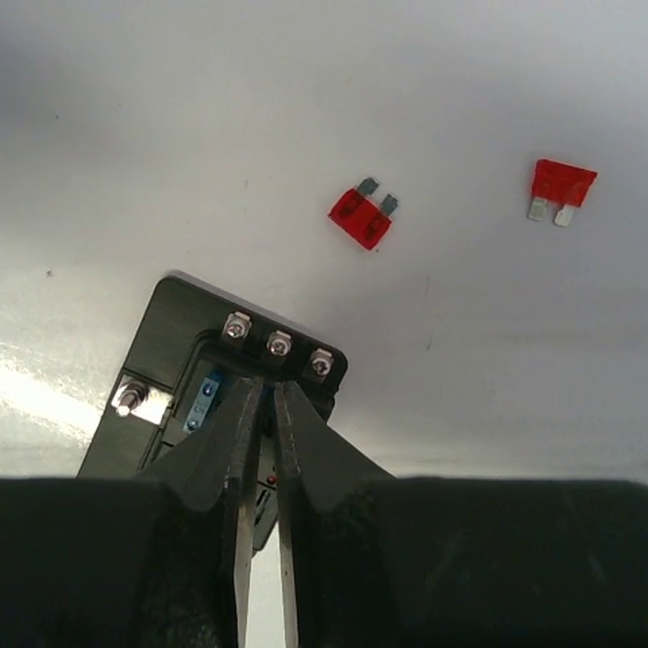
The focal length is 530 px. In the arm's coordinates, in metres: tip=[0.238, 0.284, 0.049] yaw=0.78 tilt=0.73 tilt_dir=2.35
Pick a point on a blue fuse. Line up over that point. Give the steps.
Blue fuse: pixel (211, 384)
Going straight down, the gripper lands at: (259, 371)
Gap right in the image ≈ -0.016 m
Gap up in the image ≈ -0.003 m
Image right, in the arm's axes = (cos(yaw), sin(yaw)) = (cos(0.78), sin(0.78)) = (0.711, 0.703)
Image up, in the arm's axes = (-sin(yaw), cos(yaw)) = (-0.703, 0.711)
Move = gap right × image right + gap up × image up = -0.016 × (0.711, 0.703) + (-0.003) × (-0.703, 0.711) = (-0.009, -0.013) m
Target = tip + move = (0.238, 0.284) + (-0.009, -0.013) = (0.229, 0.271) m
Length of the move = √((-0.009)² + (-0.013)²) = 0.016 m
Already lined up (within 0.02 m)? 0.016 < 0.02, so yes
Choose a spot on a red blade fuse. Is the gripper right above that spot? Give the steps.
Red blade fuse: pixel (562, 185)
Going straight down, the gripper lands at: (259, 371)
Gap right in the image ≈ 0.100 m
Gap up in the image ≈ 0.060 m
Image right, in the arm's axes = (cos(yaw), sin(yaw)) = (cos(0.78), sin(0.78)) = (0.711, 0.703)
Image up, in the arm's axes = (-sin(yaw), cos(yaw)) = (-0.703, 0.711)
Move = gap right × image right + gap up × image up = 0.100 × (0.711, 0.703) + 0.060 × (-0.703, 0.711) = (0.029, 0.113) m
Target = tip + move = (0.238, 0.284) + (0.029, 0.113) = (0.267, 0.397) m
Length of the move = √(0.029² + 0.113²) = 0.117 m
Lined up (within 0.02 m)? 0.117 ≥ 0.02, so no
